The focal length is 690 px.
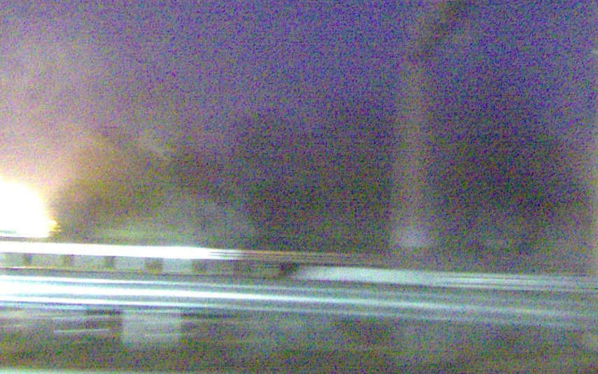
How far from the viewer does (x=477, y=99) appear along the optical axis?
2958cm

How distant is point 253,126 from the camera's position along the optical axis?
58409 mm

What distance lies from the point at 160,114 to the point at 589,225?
833 inches

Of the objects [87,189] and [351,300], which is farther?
[87,189]

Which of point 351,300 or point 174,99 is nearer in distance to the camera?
point 351,300

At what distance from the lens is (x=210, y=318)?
6.35 meters

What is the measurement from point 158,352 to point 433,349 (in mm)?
2662

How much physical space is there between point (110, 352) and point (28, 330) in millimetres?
888

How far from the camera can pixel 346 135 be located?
34.2m

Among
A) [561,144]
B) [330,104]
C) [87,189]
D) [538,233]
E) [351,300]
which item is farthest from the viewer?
[87,189]

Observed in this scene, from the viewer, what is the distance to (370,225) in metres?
36.6

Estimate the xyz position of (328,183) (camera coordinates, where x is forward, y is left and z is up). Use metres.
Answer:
(38.24, -1.59, 0.13)

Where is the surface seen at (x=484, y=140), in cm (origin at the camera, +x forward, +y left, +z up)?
(3269, -869, 206)

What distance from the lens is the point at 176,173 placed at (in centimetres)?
3431

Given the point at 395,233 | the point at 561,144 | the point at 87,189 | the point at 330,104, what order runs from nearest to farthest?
the point at 395,233, the point at 561,144, the point at 330,104, the point at 87,189

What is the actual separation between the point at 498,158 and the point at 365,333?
2425 centimetres

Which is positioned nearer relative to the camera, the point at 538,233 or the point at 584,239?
the point at 538,233

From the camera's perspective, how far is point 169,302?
258 inches

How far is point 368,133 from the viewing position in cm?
3555

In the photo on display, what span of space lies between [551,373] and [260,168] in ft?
175

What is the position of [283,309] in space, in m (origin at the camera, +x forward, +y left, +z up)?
(6.53, 0.15, -1.13)

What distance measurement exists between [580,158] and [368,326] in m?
31.6

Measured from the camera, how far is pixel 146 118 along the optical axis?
3401 centimetres
